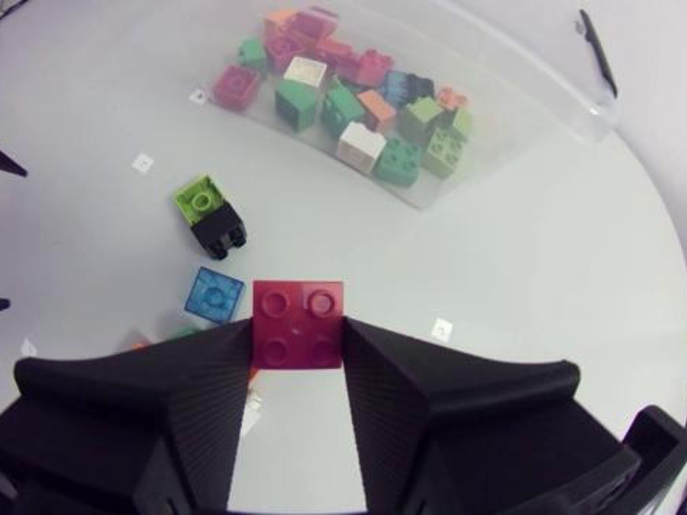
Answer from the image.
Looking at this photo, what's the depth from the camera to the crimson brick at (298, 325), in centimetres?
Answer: around 11.0 cm
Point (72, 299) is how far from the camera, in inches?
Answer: around 7.5 in
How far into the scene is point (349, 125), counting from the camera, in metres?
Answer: around 0.205 m
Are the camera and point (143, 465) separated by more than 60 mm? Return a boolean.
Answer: false
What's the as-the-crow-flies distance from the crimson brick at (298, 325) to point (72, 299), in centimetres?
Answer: around 21.4 cm
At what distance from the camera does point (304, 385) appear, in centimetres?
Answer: around 21.4 cm
